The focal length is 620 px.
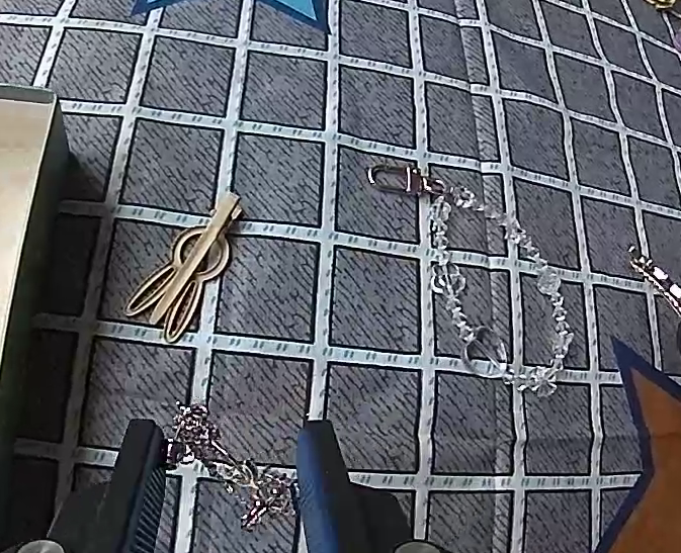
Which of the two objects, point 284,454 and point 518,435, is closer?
point 284,454

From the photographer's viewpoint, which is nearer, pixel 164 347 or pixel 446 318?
pixel 164 347

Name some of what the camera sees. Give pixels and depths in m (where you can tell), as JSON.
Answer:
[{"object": "green-rimmed box", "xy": [21, 235]}, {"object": "small silver chain", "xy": [233, 478]}, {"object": "gold hair clip", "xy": [183, 270], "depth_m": 0.206}, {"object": "clasp", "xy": [493, 276], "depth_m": 0.243}]

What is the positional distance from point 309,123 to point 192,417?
0.401 ft

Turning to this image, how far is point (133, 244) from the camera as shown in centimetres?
20.6

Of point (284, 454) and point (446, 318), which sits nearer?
point (284, 454)

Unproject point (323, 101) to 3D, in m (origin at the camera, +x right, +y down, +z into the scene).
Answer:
(-0.006, -0.071, 0.248)

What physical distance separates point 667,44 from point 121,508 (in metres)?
0.404

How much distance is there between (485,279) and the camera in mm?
241

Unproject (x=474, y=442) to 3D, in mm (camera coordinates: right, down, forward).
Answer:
(49, 58, 216)

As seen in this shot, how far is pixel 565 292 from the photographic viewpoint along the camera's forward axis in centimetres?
25.1

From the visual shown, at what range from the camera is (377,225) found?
23.6cm

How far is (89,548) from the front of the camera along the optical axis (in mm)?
77

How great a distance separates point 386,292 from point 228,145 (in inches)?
3.18

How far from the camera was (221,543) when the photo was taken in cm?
18.1

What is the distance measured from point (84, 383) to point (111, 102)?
109 millimetres

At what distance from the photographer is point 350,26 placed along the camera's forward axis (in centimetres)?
27.1

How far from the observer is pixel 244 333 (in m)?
0.206
